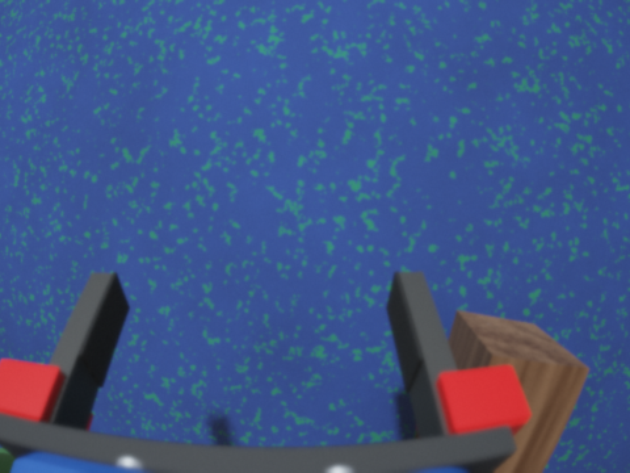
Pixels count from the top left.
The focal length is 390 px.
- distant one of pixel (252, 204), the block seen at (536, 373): pixel (252, 204)
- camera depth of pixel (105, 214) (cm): 15.6
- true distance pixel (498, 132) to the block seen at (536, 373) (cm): 8.7
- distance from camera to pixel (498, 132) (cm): 13.4
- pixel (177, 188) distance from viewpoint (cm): 15.0
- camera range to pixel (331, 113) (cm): 14.0
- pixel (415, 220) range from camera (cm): 14.1
